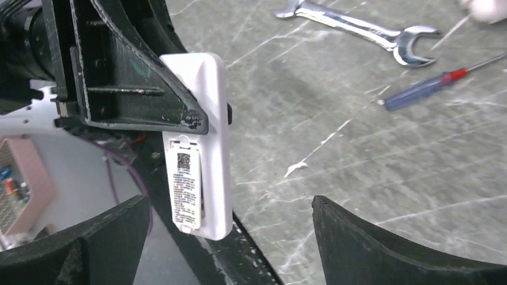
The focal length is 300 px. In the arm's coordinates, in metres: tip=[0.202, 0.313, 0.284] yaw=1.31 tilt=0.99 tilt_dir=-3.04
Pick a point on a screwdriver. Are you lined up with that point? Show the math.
Screwdriver: pixel (431, 85)
Where the gripper would land, going straight down: (336, 181)
Offset right in the image ≈ 0.108 m
Offset up in the image ≈ 0.108 m
Image right, in the arm's axes = (cos(yaw), sin(yaw)) = (cos(1.31), sin(1.31)) = (0.258, 0.966)
Image up, in the arm's axes = (-sin(yaw), cos(yaw)) = (-0.966, 0.258)
Move = offset right × image right + offset up × image up = 0.108 × (0.258, 0.966) + 0.108 × (-0.966, 0.258) = (-0.076, 0.132) m
Target = tip + move = (0.202, 0.313) + (-0.076, 0.132) = (0.126, 0.445) m
Distance to move = √((-0.076)² + 0.132²) = 0.152 m
Lined up (within 0.02 m)? 0.152 ≥ 0.02, so no
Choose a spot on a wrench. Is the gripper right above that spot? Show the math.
Wrench: pixel (395, 40)
Where the gripper would land, going straight down: (336, 181)
Offset right in the image ≈ 0.072 m
Offset up in the image ≈ 0.167 m
Image right, in the arm's axes = (cos(yaw), sin(yaw)) = (cos(1.31), sin(1.31)) = (0.258, 0.966)
Image up, in the arm's axes = (-sin(yaw), cos(yaw)) = (-0.966, 0.258)
Move = offset right × image right + offset up × image up = 0.072 × (0.258, 0.966) + 0.167 × (-0.966, 0.258) = (-0.143, 0.113) m
Target = tip + move = (0.202, 0.313) + (-0.143, 0.113) = (0.059, 0.426) m
Distance to move = √((-0.143)² + 0.113²) = 0.182 m
Lined up (within 0.02 m)? 0.182 ≥ 0.02, so no
